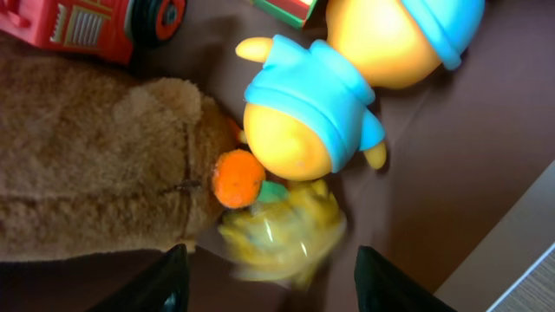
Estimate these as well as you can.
**Operator check: the blue-and-yellow toy at pixel (394, 37) left or right of TCP?**
right

**How big a vertical shift, in the end effector's frame, aims the gripper at the blue-and-yellow toy at pixel (394, 37)? Roughly is fine.**
7 centimeters up

**How far forward of the tool tip is the blue-and-yellow toy at pixel (394, 37), along the tool axis? Roughly is fine.**
3 centimeters

